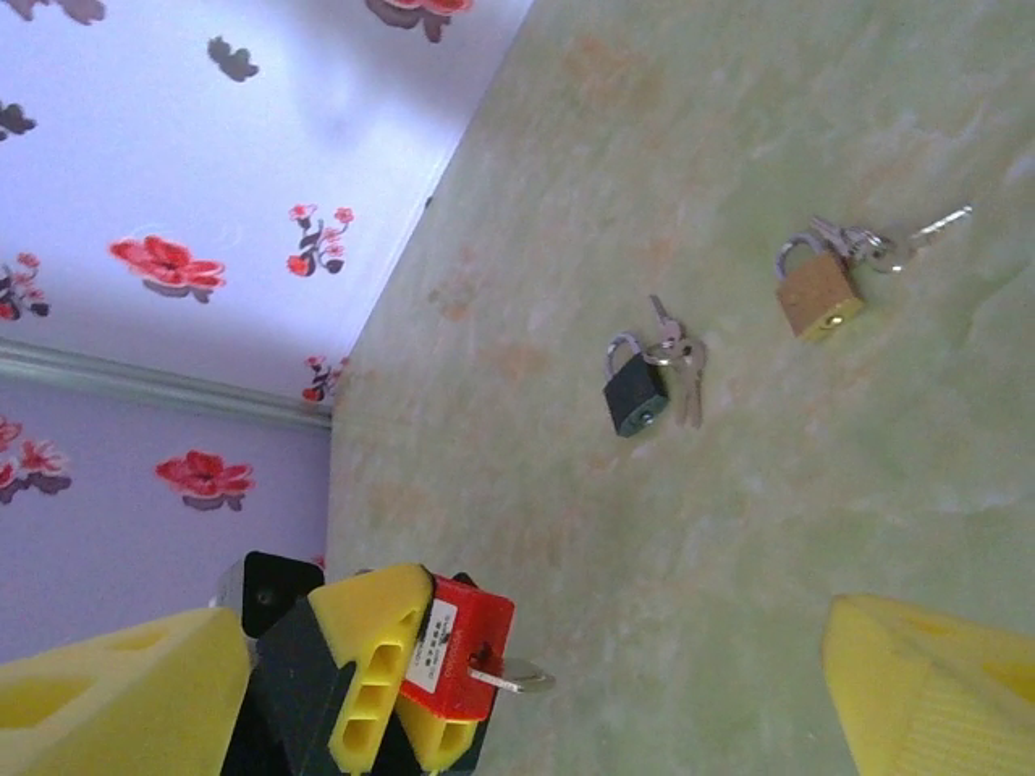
**Reading this photo left to right like a line of text, which comes first, the red padlock at (469, 621) or the brass padlock at (817, 295)?
(A) the brass padlock (B) the red padlock**
B

**To pan the camera from the dark padlock at (634, 392) toward the red padlock at (469, 621), which way should it not turn, right or left?
(A) left (B) right**
B

**Suppose someone pokes the brass padlock at (817, 295) so it slides left in the picture; does it go toward the centre or away from the centre of the frame?
(A) toward the centre (B) away from the centre**
A

